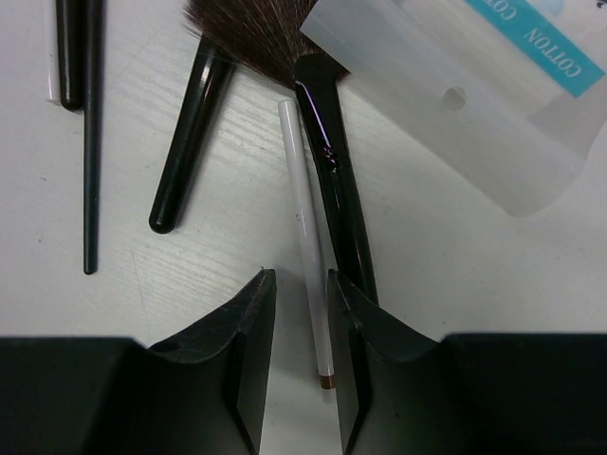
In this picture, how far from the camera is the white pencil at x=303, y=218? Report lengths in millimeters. 151 mm
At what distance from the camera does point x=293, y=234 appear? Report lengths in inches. 6.1 in
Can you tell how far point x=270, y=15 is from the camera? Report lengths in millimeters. 130 mm
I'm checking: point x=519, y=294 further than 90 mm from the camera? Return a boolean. True
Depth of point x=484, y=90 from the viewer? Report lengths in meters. 0.126 m
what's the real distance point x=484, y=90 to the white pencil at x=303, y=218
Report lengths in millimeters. 79 mm
